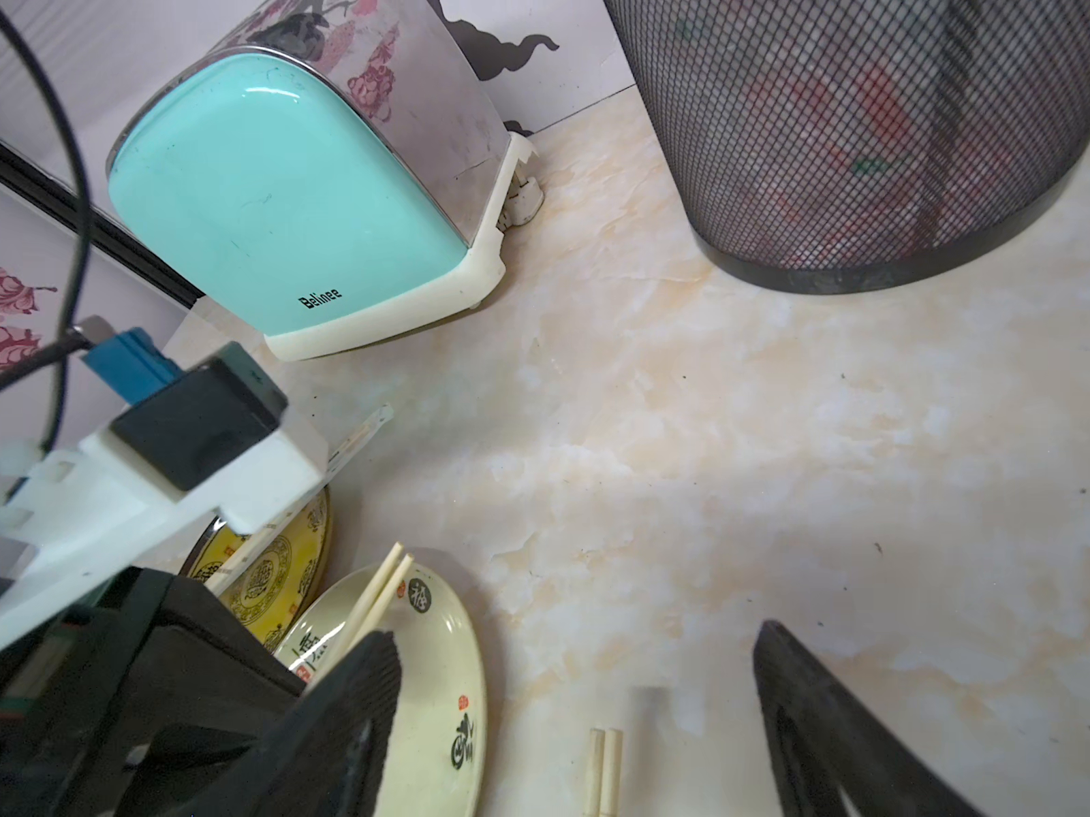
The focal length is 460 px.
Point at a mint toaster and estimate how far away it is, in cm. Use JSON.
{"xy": [291, 197], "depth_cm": 29.0}
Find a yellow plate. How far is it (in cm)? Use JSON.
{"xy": [291, 588], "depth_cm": 29.3}
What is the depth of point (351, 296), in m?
0.35
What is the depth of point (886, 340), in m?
0.21
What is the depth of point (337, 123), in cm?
25.5
